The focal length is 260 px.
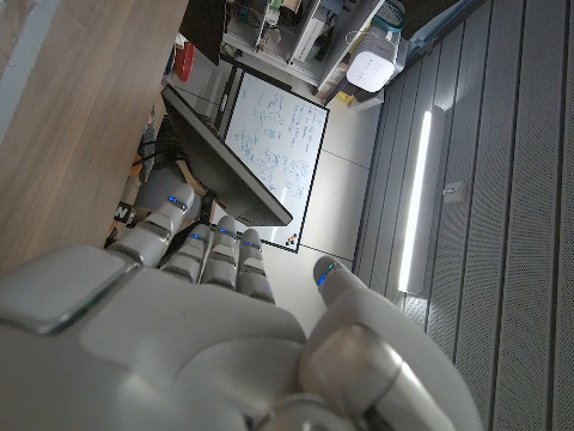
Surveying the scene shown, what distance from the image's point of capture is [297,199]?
2212mm

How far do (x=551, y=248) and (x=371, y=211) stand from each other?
1435 millimetres

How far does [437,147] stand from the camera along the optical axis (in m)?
1.992

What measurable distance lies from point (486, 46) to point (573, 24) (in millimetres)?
510

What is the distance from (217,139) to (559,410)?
1532 millimetres

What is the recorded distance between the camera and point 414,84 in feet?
8.331

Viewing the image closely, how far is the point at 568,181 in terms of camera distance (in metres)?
1.254

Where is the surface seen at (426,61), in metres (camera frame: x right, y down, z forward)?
(1.236, -1.265, 2.474)

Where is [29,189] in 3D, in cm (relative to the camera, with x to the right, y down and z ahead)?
(-19.9, -1.8, 19.4)

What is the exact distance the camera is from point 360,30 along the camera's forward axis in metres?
1.852

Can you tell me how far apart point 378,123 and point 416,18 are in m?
0.879

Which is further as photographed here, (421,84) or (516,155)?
(421,84)

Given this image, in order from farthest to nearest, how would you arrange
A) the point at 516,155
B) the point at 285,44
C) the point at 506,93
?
the point at 285,44
the point at 506,93
the point at 516,155

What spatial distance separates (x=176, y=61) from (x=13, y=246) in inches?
42.98

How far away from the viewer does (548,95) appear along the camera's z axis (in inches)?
56.82

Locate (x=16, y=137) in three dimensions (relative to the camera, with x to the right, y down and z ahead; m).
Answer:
(-0.182, -0.049, 0.169)

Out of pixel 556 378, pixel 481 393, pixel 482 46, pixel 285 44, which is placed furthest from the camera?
pixel 285 44

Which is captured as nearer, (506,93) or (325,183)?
(506,93)

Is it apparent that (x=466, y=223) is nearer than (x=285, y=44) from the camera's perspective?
Yes

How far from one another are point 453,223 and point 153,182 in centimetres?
183.7

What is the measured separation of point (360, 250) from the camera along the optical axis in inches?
101.91

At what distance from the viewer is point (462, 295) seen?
1541mm

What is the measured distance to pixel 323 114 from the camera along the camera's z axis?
2.378 m
